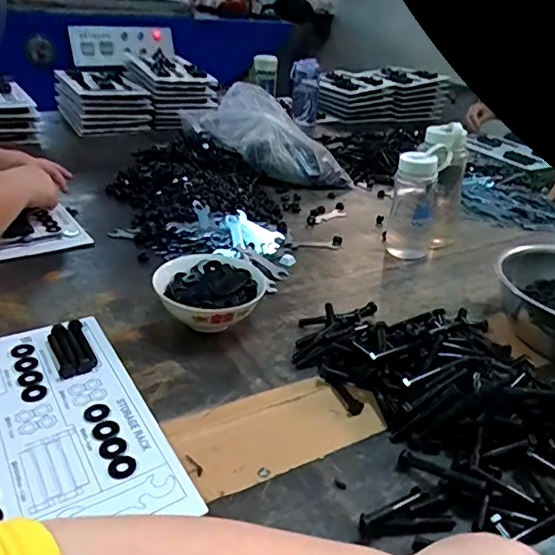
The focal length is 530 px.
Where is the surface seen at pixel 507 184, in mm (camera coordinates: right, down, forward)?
(543, -221, 1255)

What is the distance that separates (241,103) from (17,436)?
1.039 meters

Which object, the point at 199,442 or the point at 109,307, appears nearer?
the point at 199,442

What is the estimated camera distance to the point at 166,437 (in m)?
0.512

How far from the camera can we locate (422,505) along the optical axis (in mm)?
449

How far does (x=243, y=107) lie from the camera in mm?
1339

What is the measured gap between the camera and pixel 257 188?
1154 mm

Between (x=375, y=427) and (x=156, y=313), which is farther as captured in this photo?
(x=156, y=313)

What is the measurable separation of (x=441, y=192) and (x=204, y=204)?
41.0cm

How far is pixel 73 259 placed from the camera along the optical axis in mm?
835

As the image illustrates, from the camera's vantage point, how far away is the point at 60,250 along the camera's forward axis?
0.860 meters

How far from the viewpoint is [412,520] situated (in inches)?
17.22

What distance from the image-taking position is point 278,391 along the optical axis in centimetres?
58.6

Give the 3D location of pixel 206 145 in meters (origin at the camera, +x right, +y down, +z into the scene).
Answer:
(-0.170, -0.315, 1.272)

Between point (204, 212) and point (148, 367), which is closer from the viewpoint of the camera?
point (148, 367)

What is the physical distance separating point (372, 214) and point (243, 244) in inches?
13.96

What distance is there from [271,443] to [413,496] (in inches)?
5.42

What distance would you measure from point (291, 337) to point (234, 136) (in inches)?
30.59

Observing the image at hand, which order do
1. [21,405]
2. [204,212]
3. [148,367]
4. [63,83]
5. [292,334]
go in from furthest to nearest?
[63,83]
[204,212]
[292,334]
[148,367]
[21,405]

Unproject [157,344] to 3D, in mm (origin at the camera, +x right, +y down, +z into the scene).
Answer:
(-148, 83, 654)

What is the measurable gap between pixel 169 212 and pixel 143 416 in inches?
19.52

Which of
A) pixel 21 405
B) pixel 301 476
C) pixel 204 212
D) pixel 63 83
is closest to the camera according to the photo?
pixel 301 476

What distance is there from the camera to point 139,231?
93.0cm
